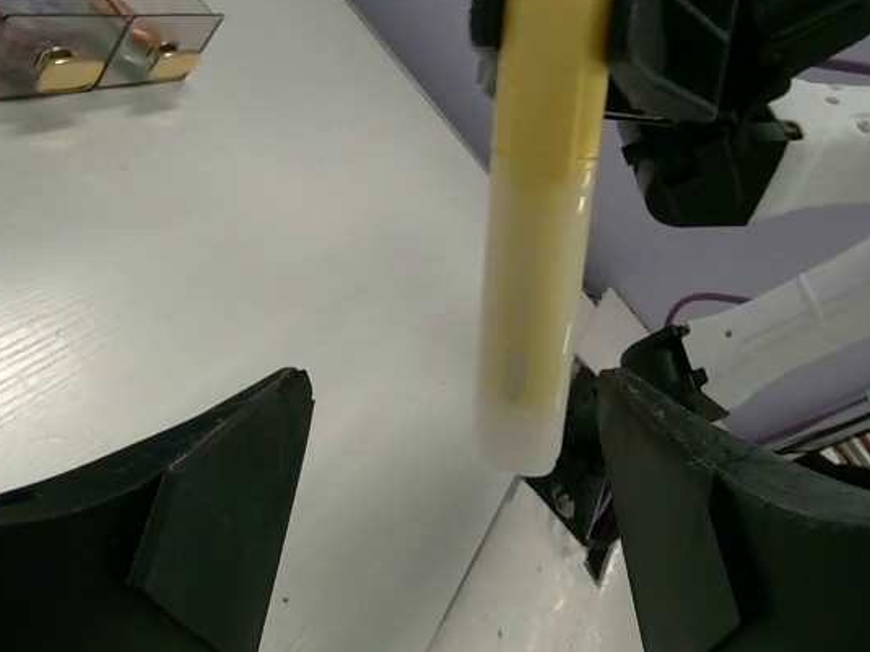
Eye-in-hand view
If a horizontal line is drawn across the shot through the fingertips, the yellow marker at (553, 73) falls above it.
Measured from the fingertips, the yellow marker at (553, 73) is 7.1 cm away.
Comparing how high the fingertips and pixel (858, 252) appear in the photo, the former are lower.
